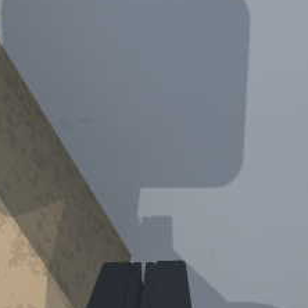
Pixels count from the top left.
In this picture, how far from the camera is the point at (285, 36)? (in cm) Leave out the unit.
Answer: 15.0
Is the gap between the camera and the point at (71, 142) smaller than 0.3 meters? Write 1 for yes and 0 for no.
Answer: 1
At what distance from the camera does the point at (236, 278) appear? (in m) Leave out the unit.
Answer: 0.175
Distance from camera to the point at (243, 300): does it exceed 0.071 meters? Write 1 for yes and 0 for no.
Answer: 1
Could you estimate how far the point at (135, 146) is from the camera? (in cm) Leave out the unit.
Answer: 16.3
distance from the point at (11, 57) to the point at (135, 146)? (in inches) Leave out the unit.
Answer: 1.5
